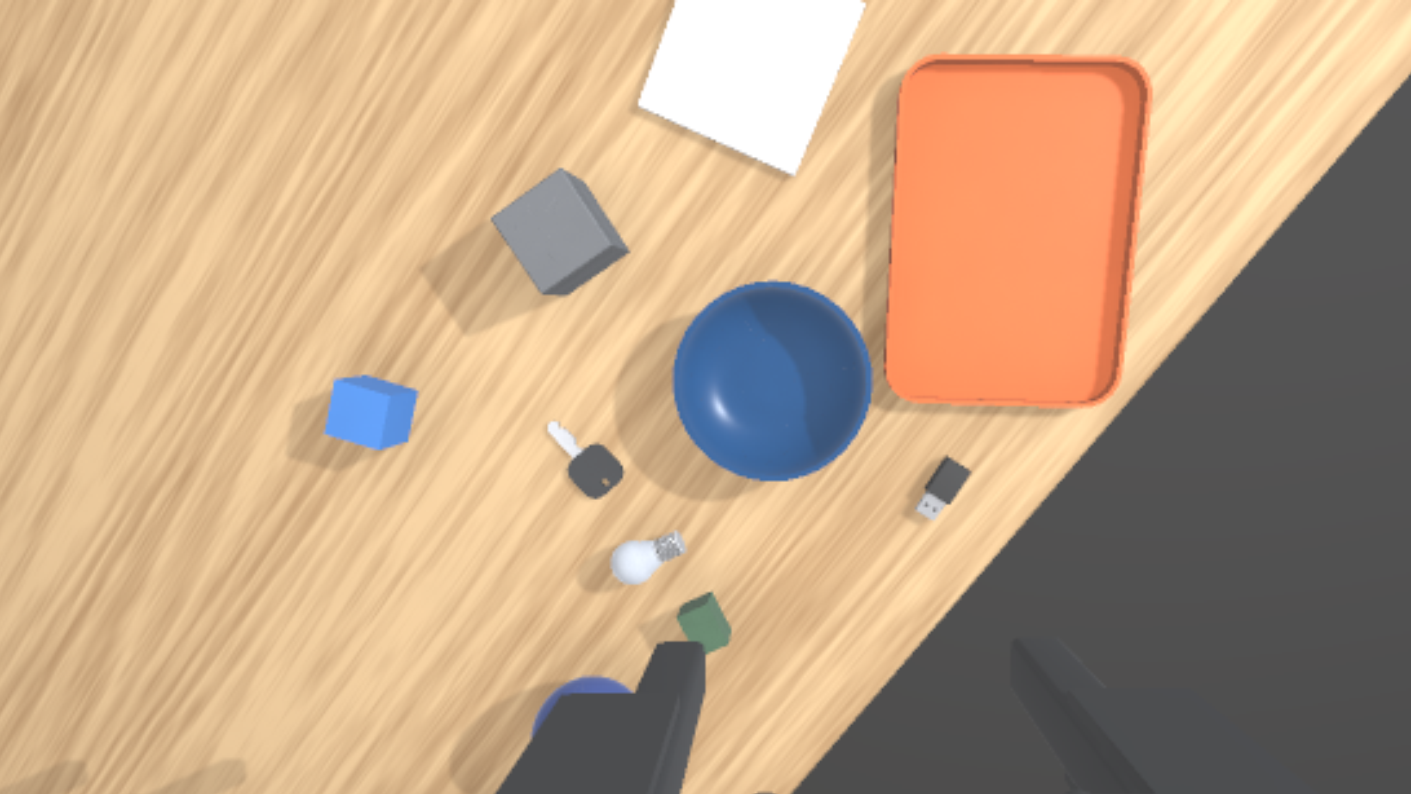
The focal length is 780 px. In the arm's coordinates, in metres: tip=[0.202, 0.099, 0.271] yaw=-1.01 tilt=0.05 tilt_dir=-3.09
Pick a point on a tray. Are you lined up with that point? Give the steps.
Tray: pixel (1014, 228)
Going straight down, the gripper lands at: (828, 463)
Offset right in the image ≈ 0.096 m
Offset up in the image ≈ 0.116 m
Image right, in the arm's axes = (cos(yaw), sin(yaw)) = (cos(-1.01), sin(-1.01)) = (0.532, -0.847)
Image up, in the arm's axes = (-sin(yaw), cos(yaw)) = (0.847, 0.532)
Move = offset right × image right + offset up × image up = 0.096 × (0.532, -0.847) + 0.116 × (0.847, 0.532) = (0.149, -0.020) m
New position = tip + move = (0.202, 0.099) + (0.149, -0.020) = (0.351, 0.079) m
Length of the move = √(0.149² + (-0.020)²) = 0.150 m
Lined up (within 0.02 m)? 0.150 ≥ 0.02, so no
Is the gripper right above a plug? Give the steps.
Plug: pixel (941, 487)
Going straight down, the gripper lands at: (828, 463)
Offset right in the image ≈ 0.061 m
Offset up in the image ≈ -0.017 m
Image right, in the arm's axes = (cos(yaw), sin(yaw)) = (cos(-1.01), sin(-1.01)) = (0.532, -0.847)
Image up, in the arm's axes = (-sin(yaw), cos(yaw)) = (0.847, 0.532)
Move = offset right × image right + offset up × image up = 0.061 × (0.532, -0.847) + (-0.017) × (0.847, 0.532) = (0.018, -0.061) m
New position = tip + move = (0.202, 0.099) + (0.018, -0.061) = (0.220, 0.038) m
Length of the move = √(0.018² + (-0.061)²) = 0.064 m
Lined up (within 0.02 m)? 0.064 ≥ 0.02, so no
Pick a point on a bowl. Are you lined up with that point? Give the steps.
Bowl: pixel (771, 381)
Going straight down, the gripper lands at: (828, 463)
Offset right in the image ≈ -0.029 m
Offset up in the image ≈ 0.041 m
Image right, in the arm's axes = (cos(yaw), sin(yaw)) = (cos(-1.01), sin(-1.01)) = (0.532, -0.847)
Image up, in the arm's axes = (-sin(yaw), cos(yaw)) = (0.847, 0.532)
Move = offset right × image right + offset up × image up = -0.029 × (0.532, -0.847) + 0.041 × (0.847, 0.532) = (0.019, 0.046) m
New position = tip + move = (0.202, 0.099) + (0.019, 0.046) = (0.221, 0.145) m
Length of the move = √(0.019² + 0.046²) = 0.050 m
Lined up (within 0.02 m)? 0.050 ≥ 0.02, so no
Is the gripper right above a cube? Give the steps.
Cube: pixel (559, 234)
Going straight down, the gripper lands at: (828, 463)
Offset right in the image ≈ -0.127 m
Offset up in the image ≈ 0.115 m
Image right, in the arm's axes = (cos(yaw), sin(yaw)) = (cos(-1.01), sin(-1.01)) = (0.532, -0.847)
Image up, in the arm's axes = (-sin(yaw), cos(yaw)) = (0.847, 0.532)
Move = offset right × image right + offset up × image up = -0.127 × (0.532, -0.847) + 0.115 × (0.847, 0.532) = (0.030, 0.169) m
New position = tip + move = (0.202, 0.099) + (0.030, 0.169) = (0.232, 0.268) m
Length of the move = √(0.030² + 0.169²) = 0.172 m
Lined up (within 0.02 m)? 0.172 ≥ 0.02, so no
